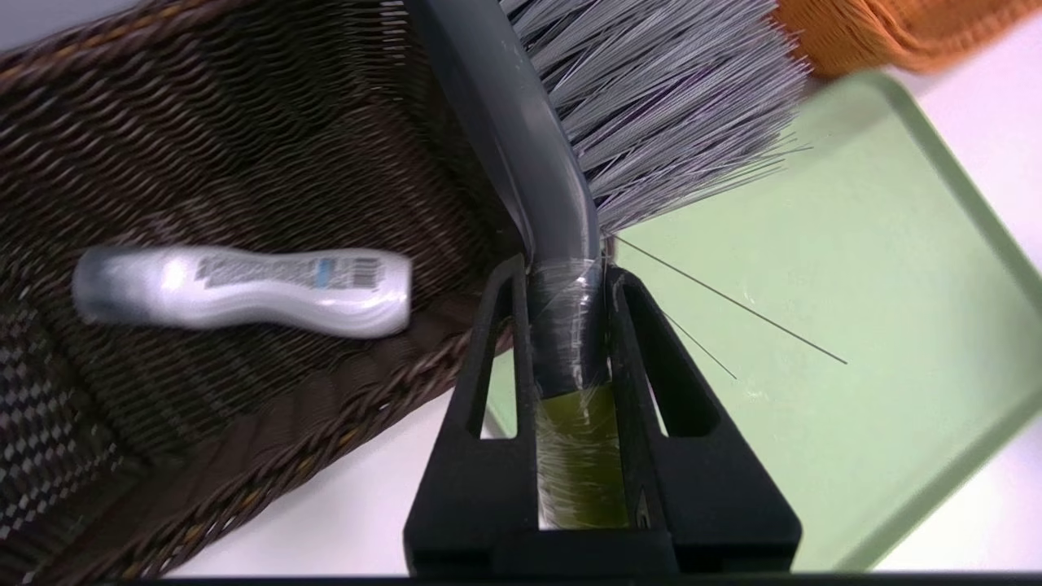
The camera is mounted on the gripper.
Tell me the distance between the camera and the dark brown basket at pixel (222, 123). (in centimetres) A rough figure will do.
about 27cm
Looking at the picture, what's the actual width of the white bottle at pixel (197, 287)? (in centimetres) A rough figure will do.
about 4cm
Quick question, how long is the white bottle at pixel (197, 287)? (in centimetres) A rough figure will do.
about 15cm
